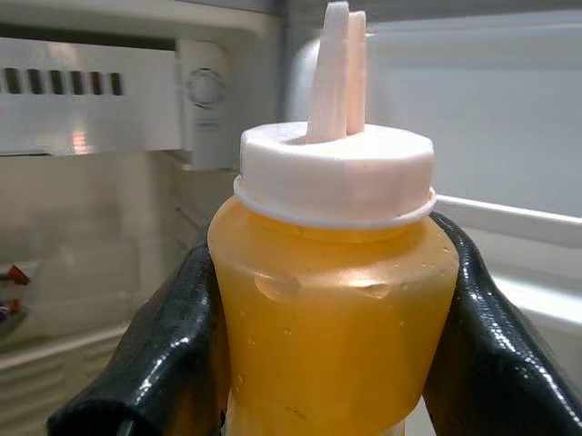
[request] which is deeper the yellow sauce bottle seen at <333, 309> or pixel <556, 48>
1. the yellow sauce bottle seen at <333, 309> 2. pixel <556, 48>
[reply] 2. pixel <556, 48>
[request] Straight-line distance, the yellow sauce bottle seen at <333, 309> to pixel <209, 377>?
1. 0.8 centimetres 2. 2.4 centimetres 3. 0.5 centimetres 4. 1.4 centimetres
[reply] 2. 2.4 centimetres
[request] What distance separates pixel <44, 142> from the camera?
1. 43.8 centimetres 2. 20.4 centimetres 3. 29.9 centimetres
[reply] 3. 29.9 centimetres
